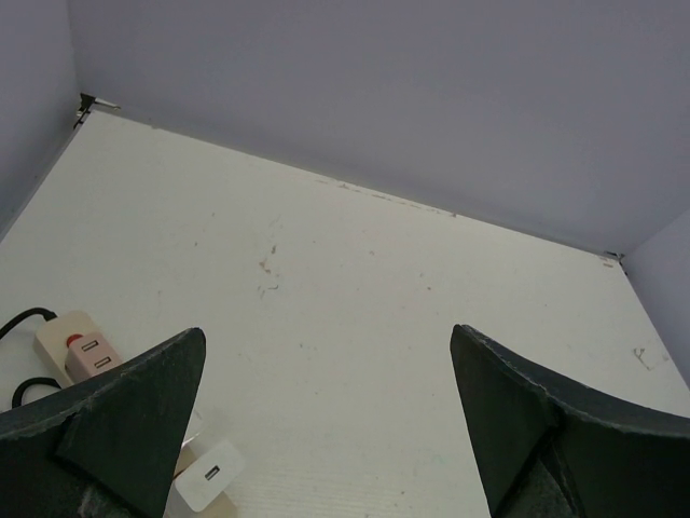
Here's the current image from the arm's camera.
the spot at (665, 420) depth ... 70 mm.
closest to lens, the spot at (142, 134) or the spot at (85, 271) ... The spot at (85, 271).
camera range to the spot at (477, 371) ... 121 mm.
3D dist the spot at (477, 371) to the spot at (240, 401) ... 393 mm.
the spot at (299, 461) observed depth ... 444 mm.
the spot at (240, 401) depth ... 460 mm.
